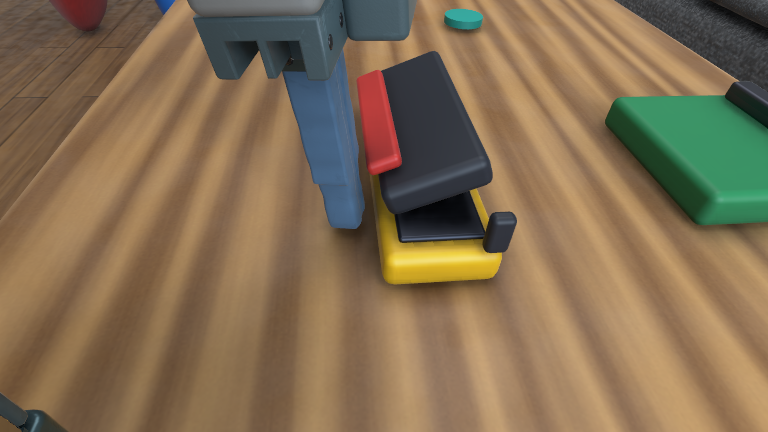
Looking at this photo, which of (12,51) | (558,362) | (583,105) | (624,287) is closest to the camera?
(558,362)

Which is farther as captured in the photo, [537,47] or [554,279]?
[537,47]

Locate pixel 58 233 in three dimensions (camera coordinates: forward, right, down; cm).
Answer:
(23.2, -17.9, 1.0)

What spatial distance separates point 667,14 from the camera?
1043mm

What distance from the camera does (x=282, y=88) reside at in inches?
14.31

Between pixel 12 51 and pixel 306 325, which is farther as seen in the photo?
pixel 12 51

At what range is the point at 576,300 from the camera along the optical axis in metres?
0.212

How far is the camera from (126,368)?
0.178 m

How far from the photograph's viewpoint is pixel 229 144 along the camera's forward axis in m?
0.300

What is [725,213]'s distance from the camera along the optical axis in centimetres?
24.5

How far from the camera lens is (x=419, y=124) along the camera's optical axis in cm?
23.2

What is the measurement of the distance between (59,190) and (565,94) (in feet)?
1.274

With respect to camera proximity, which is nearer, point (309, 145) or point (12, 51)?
point (309, 145)

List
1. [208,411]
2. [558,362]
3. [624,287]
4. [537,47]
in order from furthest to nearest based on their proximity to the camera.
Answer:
[537,47] → [624,287] → [558,362] → [208,411]

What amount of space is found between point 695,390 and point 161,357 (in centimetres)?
22.9

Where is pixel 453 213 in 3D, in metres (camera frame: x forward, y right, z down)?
(0.217, 0.036, -0.001)

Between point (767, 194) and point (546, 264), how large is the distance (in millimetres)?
137

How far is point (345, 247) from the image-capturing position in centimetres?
23.3

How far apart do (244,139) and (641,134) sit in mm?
279

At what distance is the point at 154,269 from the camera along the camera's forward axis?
217 mm

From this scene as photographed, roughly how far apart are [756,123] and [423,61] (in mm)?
239

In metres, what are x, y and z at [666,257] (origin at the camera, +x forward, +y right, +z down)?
(0.236, 0.158, 0.023)

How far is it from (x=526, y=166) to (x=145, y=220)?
24.4cm
